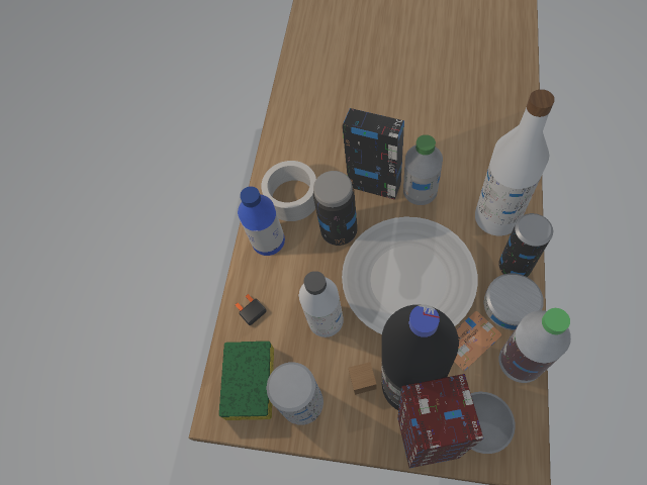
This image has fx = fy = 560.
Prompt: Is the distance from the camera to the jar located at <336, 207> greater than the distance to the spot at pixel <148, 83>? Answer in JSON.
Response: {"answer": false}

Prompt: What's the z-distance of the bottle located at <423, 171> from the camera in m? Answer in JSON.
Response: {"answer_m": 0.894}

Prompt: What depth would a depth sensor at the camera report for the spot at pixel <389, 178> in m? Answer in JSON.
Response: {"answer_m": 0.938}

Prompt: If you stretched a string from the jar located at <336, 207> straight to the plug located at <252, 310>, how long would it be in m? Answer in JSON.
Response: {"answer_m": 0.223}

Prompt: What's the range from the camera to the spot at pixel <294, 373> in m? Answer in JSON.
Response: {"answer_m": 0.749}

